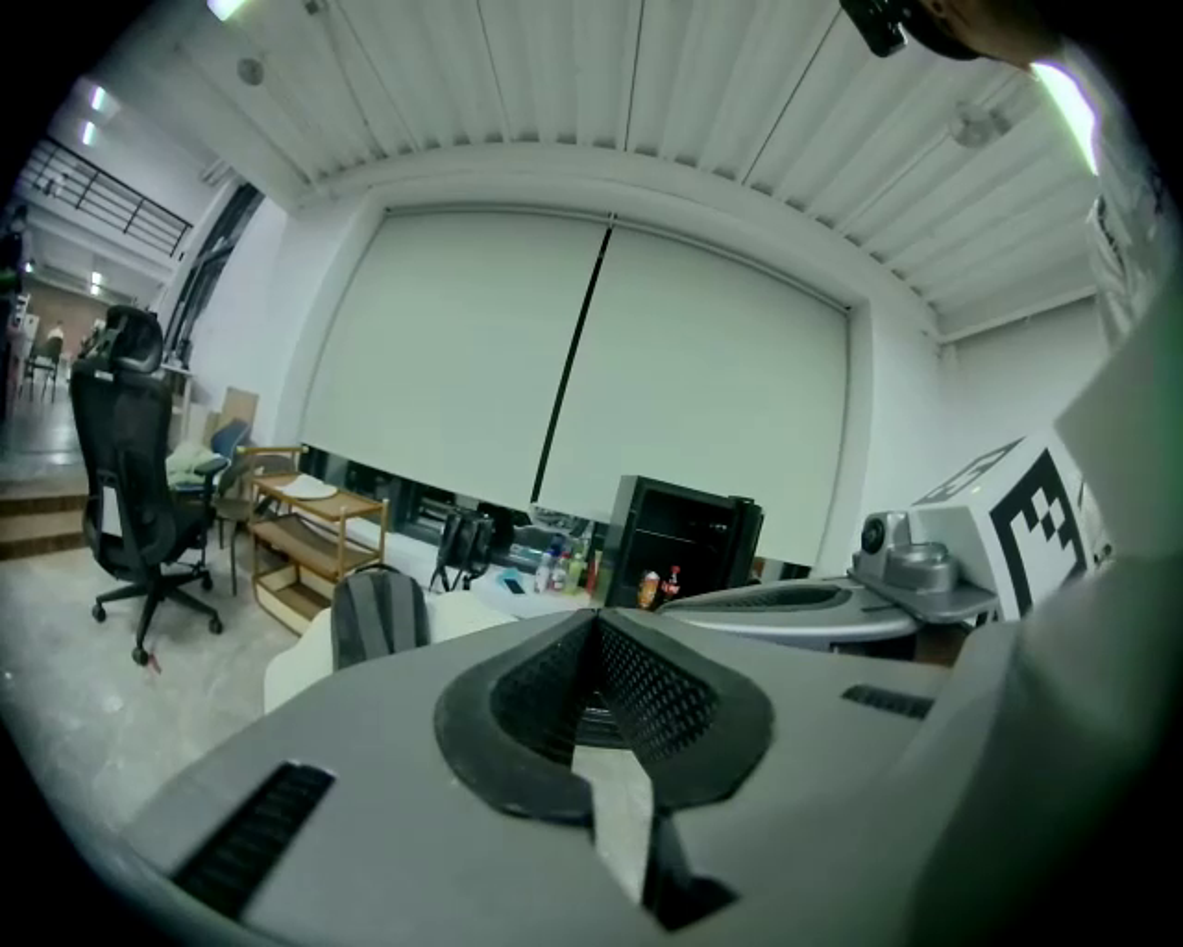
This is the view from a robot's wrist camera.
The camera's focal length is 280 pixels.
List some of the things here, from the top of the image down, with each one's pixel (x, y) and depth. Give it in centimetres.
1. white roller blind: [444, 356]; 134.2 cm
2. white roller blind: [699, 368]; 137.2 cm
3. black open cabinet: [657, 526]; 93.0 cm
4. orange can: [647, 590]; 92.7 cm
5. dark gray backpack: [379, 611]; 61.8 cm

